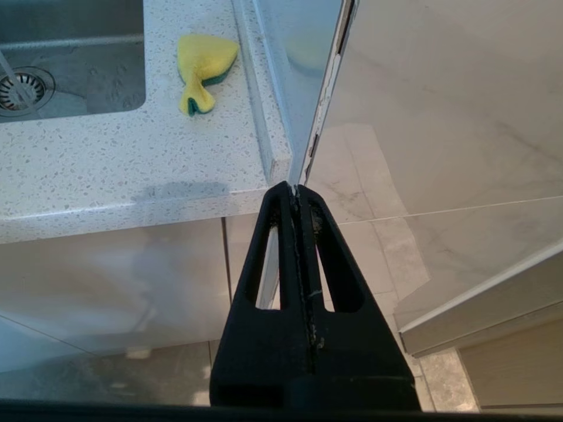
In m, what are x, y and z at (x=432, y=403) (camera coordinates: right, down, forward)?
(0.414, 0.533, 1.067)

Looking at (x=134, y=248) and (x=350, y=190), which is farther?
(x=134, y=248)

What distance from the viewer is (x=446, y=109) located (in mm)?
236

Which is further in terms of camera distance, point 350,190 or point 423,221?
point 423,221

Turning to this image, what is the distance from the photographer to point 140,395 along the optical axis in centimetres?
96.7

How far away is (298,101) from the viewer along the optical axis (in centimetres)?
25.1

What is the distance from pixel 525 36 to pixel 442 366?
1.12 metres

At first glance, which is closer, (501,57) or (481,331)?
(501,57)

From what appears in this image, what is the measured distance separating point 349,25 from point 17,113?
615 mm

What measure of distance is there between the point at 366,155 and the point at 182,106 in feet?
0.57

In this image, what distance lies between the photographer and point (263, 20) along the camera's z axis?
0.34 meters

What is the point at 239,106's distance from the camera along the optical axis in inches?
14.05

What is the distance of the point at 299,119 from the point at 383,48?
0.272 ft

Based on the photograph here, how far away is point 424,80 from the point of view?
0.678ft

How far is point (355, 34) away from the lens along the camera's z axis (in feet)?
0.56

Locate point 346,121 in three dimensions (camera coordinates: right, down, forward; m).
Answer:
(0.037, -0.053, 0.226)

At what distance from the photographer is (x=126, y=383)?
970 millimetres

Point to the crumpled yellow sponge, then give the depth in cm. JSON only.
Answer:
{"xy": [202, 68], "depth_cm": 35.1}
